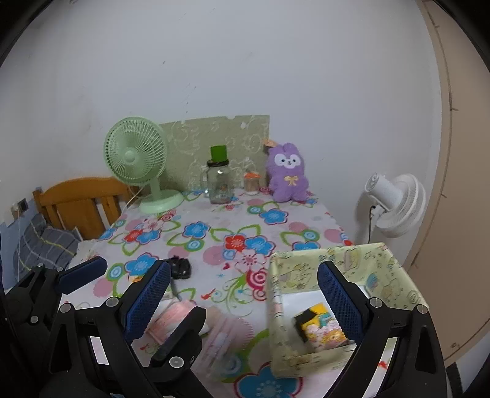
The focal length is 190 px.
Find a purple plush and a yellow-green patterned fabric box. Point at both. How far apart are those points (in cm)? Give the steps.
Purple plush: pixel (286, 173), depth ~ 60.0 cm
Yellow-green patterned fabric box: pixel (306, 343), depth ~ 19.4 cm
Difference across the image ~ 30.2 cm
Depth difference = 60.0 - 19.4 = 40.6 cm
Straight-line distance = sqrt(difference across the image**2 + depth difference**2) = sqrt(30.2**2 + 40.6**2) = 50.6 cm
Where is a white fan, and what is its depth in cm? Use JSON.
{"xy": [395, 204], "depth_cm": 57.3}
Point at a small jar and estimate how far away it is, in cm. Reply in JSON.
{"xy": [251, 183], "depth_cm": 65.6}
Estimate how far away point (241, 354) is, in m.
0.204
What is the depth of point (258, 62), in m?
0.524
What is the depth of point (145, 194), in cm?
74.4
